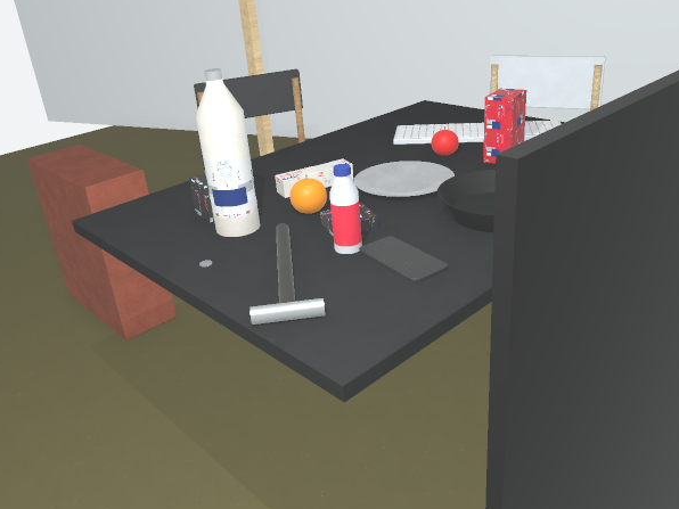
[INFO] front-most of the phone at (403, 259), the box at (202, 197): The phone
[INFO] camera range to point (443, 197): 1281mm
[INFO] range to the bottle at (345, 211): 1122mm
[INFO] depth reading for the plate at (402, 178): 1466mm
